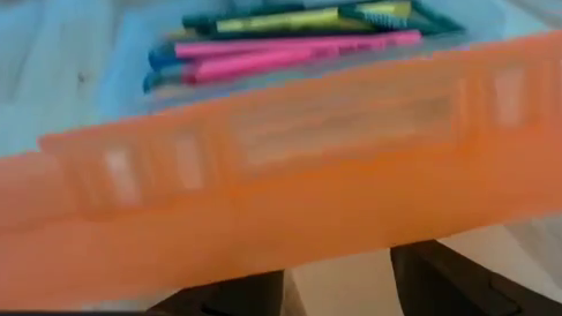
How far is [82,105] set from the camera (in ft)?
0.904

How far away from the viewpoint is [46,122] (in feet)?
0.884

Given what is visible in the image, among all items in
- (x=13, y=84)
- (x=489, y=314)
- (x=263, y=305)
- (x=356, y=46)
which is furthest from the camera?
(x=13, y=84)

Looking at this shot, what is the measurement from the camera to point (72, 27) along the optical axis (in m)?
0.382

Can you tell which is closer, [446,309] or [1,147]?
[446,309]

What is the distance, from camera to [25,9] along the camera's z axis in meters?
0.441

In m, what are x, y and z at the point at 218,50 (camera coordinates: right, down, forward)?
(-0.041, -0.072, 0.257)

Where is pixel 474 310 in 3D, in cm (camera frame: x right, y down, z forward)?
(3.3, 2.6, 6.0)

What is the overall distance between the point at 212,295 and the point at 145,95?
0.227 m

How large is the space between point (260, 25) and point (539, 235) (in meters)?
0.216

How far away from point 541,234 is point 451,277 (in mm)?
101

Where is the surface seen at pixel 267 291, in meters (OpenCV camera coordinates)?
(-0.003, 0.029, 0.079)

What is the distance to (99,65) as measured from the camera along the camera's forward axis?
0.313 m

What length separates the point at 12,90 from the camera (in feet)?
1.029

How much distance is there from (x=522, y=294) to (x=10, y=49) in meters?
0.449

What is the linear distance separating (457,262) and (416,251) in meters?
0.010

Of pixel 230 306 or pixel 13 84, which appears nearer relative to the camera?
pixel 230 306

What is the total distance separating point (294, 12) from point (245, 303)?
0.251 m

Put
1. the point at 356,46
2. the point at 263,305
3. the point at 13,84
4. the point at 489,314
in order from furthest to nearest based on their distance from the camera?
1. the point at 13,84
2. the point at 356,46
3. the point at 263,305
4. the point at 489,314

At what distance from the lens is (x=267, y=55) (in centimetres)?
24.5

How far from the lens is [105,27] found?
0.364 meters

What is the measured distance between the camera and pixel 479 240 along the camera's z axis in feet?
0.471

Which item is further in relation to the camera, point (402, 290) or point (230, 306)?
point (402, 290)
